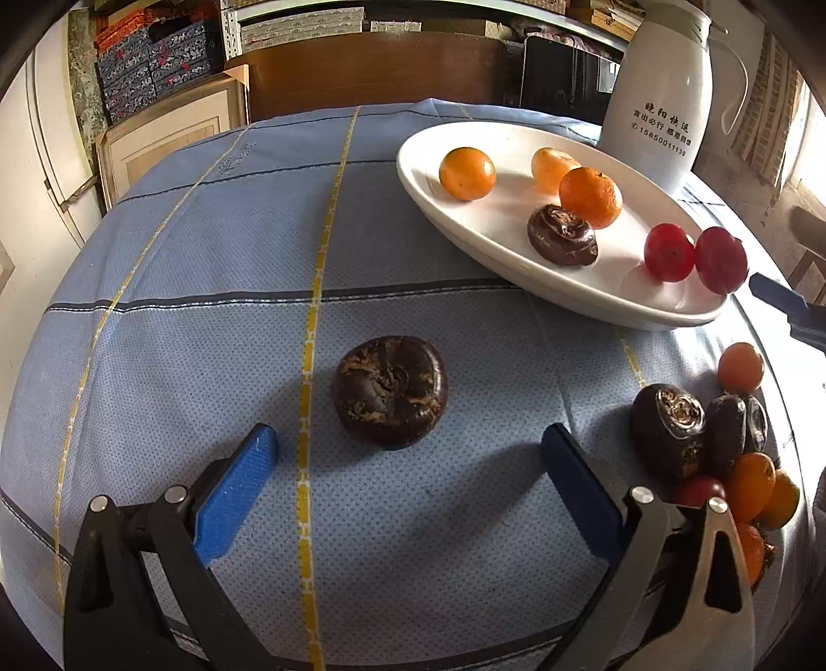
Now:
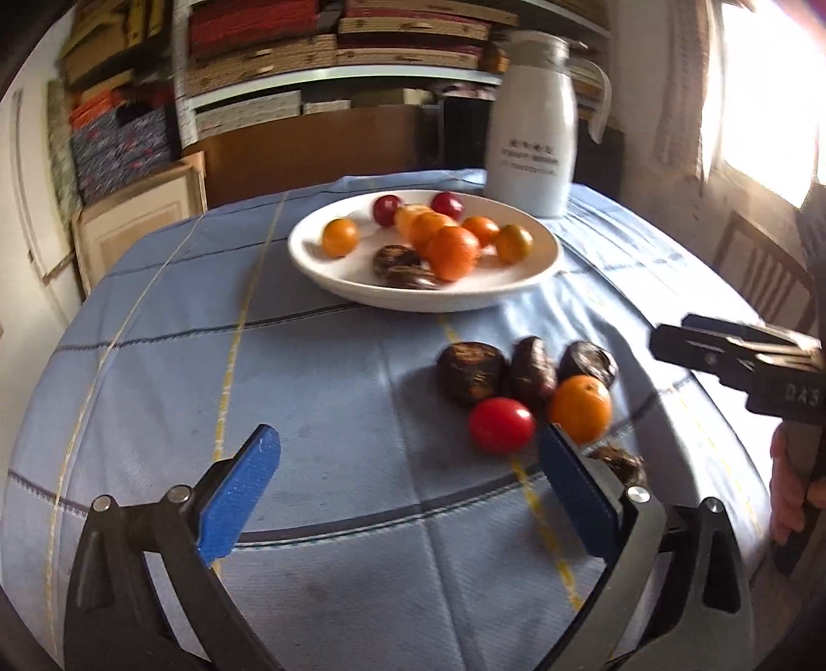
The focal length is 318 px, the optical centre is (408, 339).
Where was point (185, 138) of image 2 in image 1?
[229, 50]
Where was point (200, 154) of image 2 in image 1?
[245, 67]
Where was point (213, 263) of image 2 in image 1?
[264, 186]
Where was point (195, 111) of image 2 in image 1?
[241, 23]
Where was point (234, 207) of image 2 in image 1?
[289, 119]
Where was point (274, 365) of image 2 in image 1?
hidden
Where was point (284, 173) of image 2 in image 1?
[342, 91]
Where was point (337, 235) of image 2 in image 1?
[469, 170]
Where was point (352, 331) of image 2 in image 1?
[508, 331]
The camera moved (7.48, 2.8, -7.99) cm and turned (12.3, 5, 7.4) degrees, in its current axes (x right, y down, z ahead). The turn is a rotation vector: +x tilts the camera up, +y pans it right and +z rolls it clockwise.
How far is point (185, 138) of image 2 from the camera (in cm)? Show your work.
In image 1: (229, 50)
Lens distortion: too large to triangulate
Depth by eye ≈ 74.8 cm
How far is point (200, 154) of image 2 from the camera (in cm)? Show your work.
In image 1: (245, 67)
Lens distortion: too large to triangulate
Depth by eye ≈ 76.7 cm
